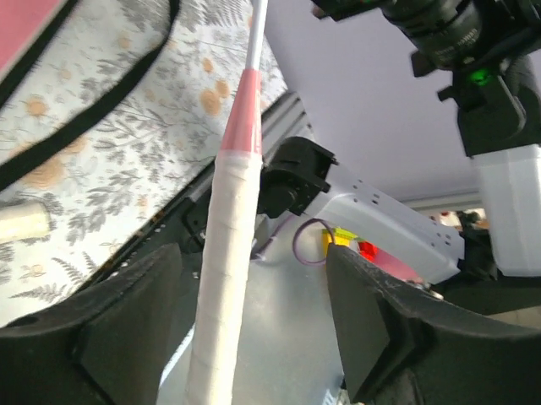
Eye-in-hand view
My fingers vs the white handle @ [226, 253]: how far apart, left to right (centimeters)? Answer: For the white handle @ [226, 253]: 1.5 cm to the left.
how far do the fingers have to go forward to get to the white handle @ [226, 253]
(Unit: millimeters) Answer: Roughly 19 mm.
